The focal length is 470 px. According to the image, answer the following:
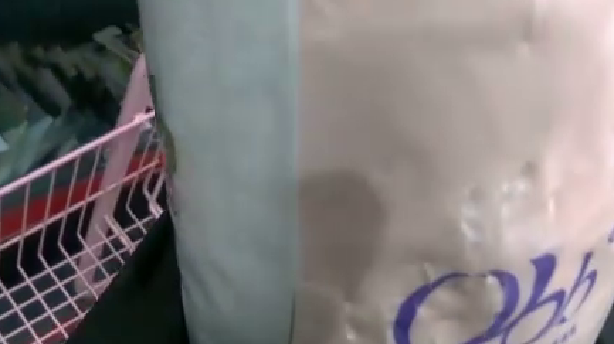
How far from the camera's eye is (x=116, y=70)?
2.752 feet

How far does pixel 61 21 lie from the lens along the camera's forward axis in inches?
32.87

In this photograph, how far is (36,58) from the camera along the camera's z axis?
783 millimetres

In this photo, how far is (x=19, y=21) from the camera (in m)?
0.79

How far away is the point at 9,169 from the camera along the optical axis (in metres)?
0.66

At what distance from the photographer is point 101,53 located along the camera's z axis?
855 millimetres
